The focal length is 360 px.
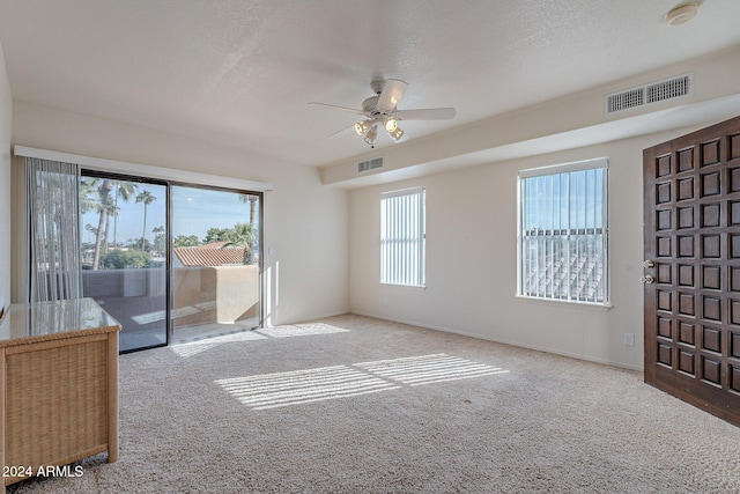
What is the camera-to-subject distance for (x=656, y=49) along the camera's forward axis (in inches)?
103

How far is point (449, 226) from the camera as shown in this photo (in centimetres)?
527

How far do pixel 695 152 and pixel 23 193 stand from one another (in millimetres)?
6035

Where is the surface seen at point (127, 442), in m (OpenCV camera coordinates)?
(-1.52, 1.22, 2.25)

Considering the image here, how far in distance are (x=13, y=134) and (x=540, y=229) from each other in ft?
18.8

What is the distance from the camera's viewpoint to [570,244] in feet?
13.5

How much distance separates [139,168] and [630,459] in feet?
17.1

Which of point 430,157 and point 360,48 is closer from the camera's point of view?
point 360,48

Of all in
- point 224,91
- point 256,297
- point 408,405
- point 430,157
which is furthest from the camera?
point 256,297

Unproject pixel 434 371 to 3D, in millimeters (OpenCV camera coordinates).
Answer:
(636, 1238, 3562)

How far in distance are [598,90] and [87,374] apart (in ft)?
14.4

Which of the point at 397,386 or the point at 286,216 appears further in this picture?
the point at 286,216

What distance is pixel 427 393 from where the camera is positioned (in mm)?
3016

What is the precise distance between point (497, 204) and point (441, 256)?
114 cm

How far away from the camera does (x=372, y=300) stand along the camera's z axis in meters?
6.45

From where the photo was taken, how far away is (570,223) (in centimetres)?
412

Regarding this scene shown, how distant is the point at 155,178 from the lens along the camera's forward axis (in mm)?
4473

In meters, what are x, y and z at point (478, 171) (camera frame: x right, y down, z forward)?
(1.48, -1.03, 4.92)

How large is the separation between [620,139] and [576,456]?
3161mm

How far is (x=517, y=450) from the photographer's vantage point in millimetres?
2156

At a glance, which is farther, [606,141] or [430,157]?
[430,157]

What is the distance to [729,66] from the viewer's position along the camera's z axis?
2.65 metres

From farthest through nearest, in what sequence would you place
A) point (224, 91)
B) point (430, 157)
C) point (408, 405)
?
point (430, 157), point (224, 91), point (408, 405)
